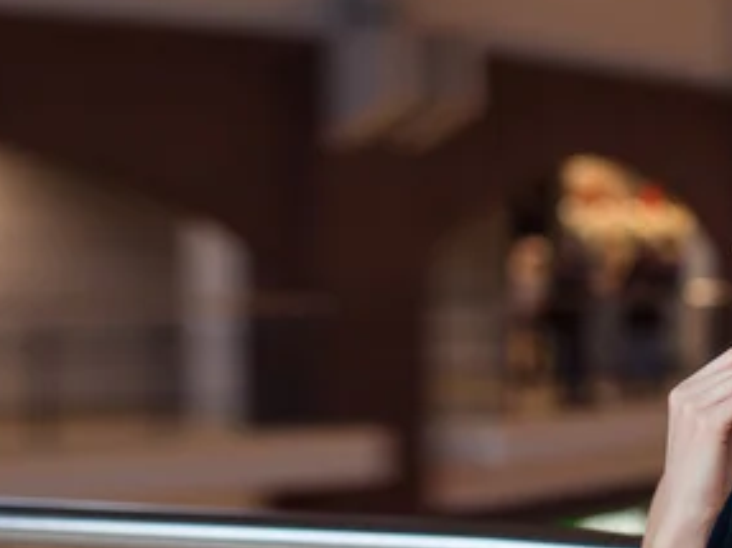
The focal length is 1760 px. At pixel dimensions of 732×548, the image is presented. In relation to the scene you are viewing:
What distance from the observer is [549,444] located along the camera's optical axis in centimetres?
1214

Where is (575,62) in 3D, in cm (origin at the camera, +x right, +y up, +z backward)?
(148, 149, -1238)

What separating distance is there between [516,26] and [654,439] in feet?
11.4

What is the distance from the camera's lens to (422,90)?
10539mm

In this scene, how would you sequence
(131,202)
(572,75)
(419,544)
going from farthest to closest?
1. (131,202)
2. (572,75)
3. (419,544)

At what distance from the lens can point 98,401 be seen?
12.5 m

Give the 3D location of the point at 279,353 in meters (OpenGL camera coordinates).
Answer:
(-0.56, -0.51, -11.32)

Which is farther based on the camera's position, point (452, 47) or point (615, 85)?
point (615, 85)

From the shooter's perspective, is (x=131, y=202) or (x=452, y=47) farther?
(x=131, y=202)

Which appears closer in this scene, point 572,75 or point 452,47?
point 452,47

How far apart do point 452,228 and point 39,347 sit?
3.13m

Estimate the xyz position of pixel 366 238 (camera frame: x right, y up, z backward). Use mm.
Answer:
(0, 234, -11545)

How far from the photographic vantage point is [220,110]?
36.3ft

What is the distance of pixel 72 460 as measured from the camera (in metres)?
9.90

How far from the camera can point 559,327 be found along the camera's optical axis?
42.5ft

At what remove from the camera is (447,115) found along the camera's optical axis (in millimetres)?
10918

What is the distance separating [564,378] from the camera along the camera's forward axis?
1289 centimetres

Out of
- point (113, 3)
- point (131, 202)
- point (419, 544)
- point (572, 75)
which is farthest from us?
point (131, 202)

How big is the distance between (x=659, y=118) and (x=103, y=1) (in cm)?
489

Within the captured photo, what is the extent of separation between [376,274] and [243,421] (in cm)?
133

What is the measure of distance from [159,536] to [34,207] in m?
13.3

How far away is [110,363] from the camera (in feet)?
41.5

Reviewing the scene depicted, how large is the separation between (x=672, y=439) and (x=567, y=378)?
11.7 metres
